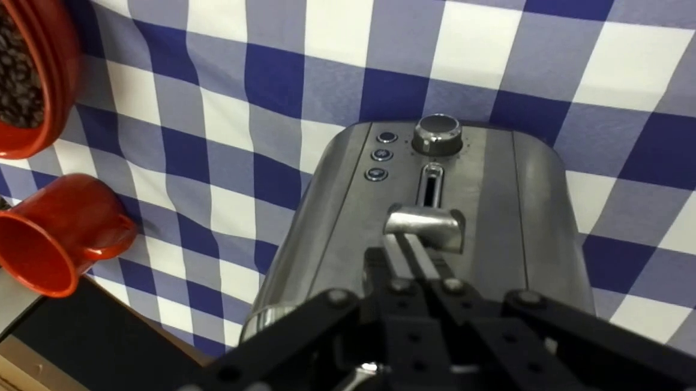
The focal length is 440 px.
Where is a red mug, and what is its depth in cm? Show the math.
Location: (67, 229)
Edge pixels: (6, 270), (115, 195)
Size in pixels = √((115 − 6)² + (270 − 195)²) = 132 px
Real size ≈ 11.5 cm
Distance from the camera = focal length × real size / size in pixels = 440 × 11.5 / 132 = 38.3 cm
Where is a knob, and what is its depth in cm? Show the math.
Location: (438, 141)
Edge pixels: (414, 135), (461, 135)
Size in pixels = 461 − 414 = 47 px
Real size ≈ 2.5 cm
Distance from the camera = focal length × real size / size in pixels = 440 × 2.5 / 47 = 23.4 cm
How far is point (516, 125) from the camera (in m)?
0.273
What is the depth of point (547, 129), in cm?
26.9
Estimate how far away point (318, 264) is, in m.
0.193
